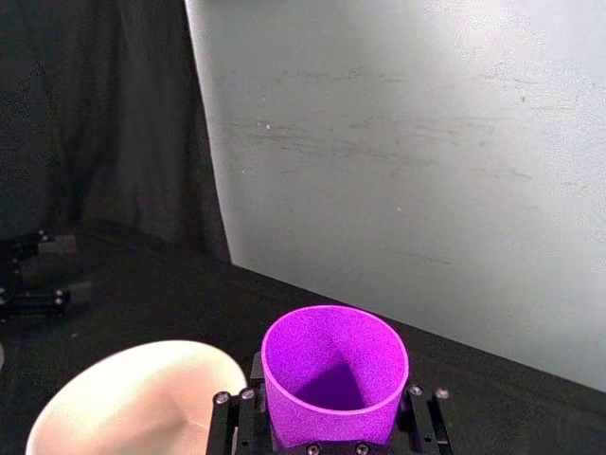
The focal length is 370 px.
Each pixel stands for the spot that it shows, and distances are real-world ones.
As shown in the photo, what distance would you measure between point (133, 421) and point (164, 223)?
0.70 metres

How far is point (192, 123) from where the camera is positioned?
0.85 m

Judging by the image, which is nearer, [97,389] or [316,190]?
[97,389]

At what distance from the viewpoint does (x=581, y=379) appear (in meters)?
0.64

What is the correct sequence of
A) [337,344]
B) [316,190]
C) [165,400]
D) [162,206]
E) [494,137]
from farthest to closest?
[162,206], [316,190], [494,137], [165,400], [337,344]

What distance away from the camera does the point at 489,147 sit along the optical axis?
23.91 inches

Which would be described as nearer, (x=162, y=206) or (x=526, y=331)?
(x=526, y=331)

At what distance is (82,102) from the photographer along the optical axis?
2.580 feet

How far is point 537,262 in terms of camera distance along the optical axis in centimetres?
62.1

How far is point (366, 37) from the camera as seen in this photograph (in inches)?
26.17

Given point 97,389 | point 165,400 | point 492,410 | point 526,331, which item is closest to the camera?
point 97,389

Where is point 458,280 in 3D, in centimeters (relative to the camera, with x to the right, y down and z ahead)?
(29.8, 9.9, 70.7)

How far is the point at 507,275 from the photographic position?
0.66 m

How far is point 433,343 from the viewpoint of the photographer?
0.41m

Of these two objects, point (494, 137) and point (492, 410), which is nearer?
point (492, 410)

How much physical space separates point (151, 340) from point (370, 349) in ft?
1.18

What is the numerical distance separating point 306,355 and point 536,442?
0.888ft

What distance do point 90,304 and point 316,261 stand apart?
50.4 cm

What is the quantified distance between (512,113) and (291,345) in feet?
1.90

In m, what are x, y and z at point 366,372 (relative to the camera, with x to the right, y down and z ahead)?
(0.027, 0.060, 0.156)

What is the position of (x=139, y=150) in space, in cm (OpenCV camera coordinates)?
(-38.2, -18.3, 87.2)

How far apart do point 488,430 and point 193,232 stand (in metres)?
0.77

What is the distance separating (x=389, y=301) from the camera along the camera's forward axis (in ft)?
2.67
